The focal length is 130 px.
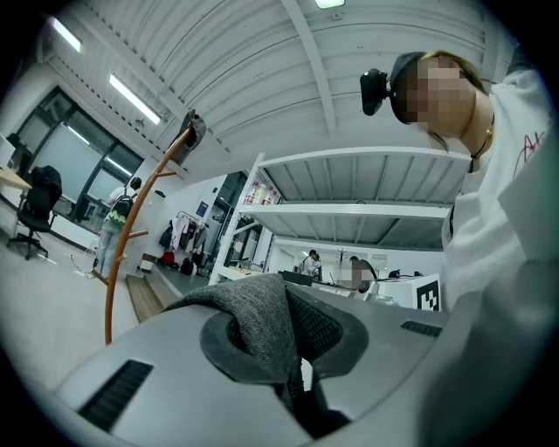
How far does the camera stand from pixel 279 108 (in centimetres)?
140.9

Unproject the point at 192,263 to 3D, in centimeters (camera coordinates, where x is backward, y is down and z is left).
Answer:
(-310.1, 108.1, 232.2)

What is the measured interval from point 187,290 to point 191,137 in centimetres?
263.1

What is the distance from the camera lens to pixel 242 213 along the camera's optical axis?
90.1 centimetres

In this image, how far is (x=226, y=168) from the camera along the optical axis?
2.534 meters

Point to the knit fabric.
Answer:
(253, 322)

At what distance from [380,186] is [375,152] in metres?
0.363

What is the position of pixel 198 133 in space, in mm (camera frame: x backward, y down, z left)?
(-526, -452, 403)

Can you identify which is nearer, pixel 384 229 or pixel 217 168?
pixel 384 229

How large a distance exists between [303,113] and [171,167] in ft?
11.459

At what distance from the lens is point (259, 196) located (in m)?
0.889

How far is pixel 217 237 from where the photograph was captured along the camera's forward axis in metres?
4.571

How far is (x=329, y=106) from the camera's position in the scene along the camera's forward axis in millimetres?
1085

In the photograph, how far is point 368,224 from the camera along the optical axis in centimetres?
71.0

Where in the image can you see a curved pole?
(131,236)

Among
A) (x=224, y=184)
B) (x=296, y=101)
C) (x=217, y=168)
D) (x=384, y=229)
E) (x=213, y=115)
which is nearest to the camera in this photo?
(x=384, y=229)

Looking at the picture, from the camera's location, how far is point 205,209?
388.2cm

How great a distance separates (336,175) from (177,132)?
3013 millimetres

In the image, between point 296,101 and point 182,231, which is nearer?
point 296,101
